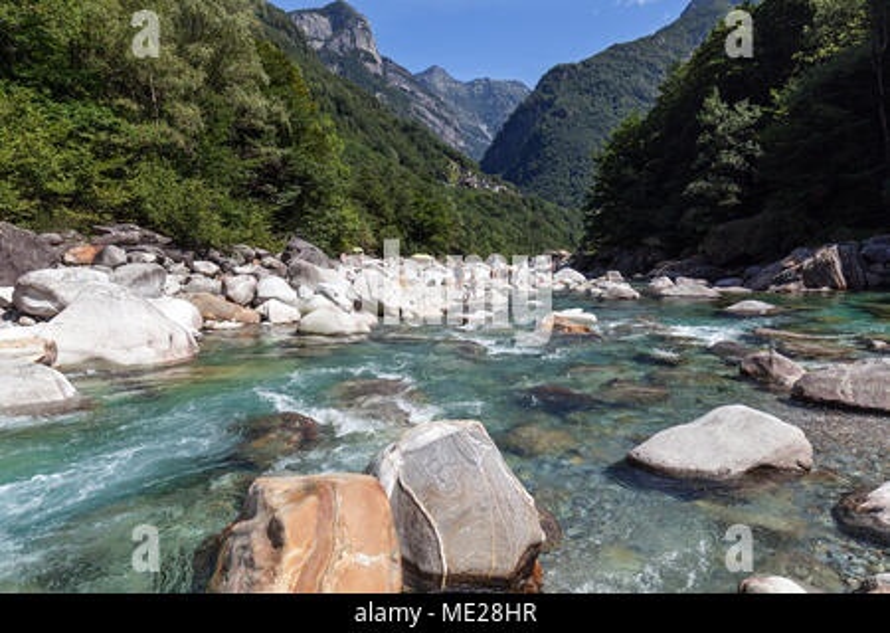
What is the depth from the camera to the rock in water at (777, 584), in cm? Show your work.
Opposite edges: (738, 589), (807, 589)
Physical size parallel to the image plane ≈ 35.0 cm
Apparent size = 807 − 738 = 69 px
Focal length ≈ 420 px
Distance from the camera = focal length × physical size ÷ apparent size = 420 × 35.0 ÷ 69 = 213.0 cm
